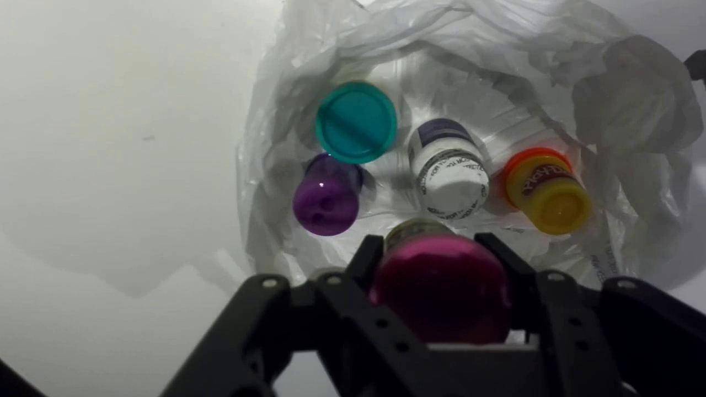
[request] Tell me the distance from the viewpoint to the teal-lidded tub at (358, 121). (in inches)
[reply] It's about 9.9 inches away.
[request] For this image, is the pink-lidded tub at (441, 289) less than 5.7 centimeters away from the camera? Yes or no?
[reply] no
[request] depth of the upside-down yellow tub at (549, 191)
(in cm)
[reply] Depth: 26.1 centimeters.
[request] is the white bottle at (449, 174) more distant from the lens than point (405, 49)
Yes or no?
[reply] no
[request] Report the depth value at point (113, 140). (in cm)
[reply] Point (113, 140) sits about 32.8 centimeters away.
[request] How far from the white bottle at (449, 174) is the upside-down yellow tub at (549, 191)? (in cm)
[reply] approx 7.9 centimeters
